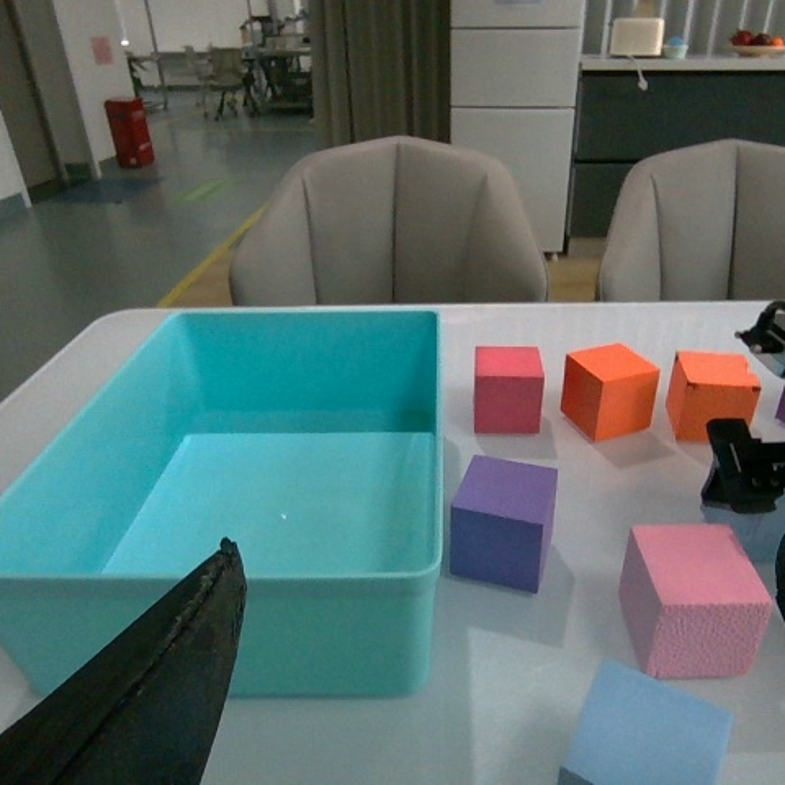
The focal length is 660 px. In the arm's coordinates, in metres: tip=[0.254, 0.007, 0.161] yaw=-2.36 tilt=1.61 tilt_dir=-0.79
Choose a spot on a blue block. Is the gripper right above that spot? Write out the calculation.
Blue block: at (646, 736)
Spot straight below the gripper: below the picture
Gap right in the picture ≈ 0.089 m
Gap up in the picture ≈ 0.097 m
Picture right, in the arm's axes = (cos(yaw), sin(yaw)) = (cos(-2.36), sin(-2.36)) = (-0.710, -0.704)
Picture up, in the arm's axes = (-sin(yaw), cos(yaw)) = (0.704, -0.710)
Move = gap right * picture right + gap up * picture up = 0.089 * (-0.710, -0.704) + 0.097 * (0.704, -0.710) = (0.005, -0.132) m
New position = tip + move = (0.254, 0.007) + (0.005, -0.132) = (0.259, -0.125) m
Length of the move = sqrt(0.005^2 + (-0.132)^2) = 0.132 m
Lined up (within 0.02 m)? 0.132 >= 0.02, so no
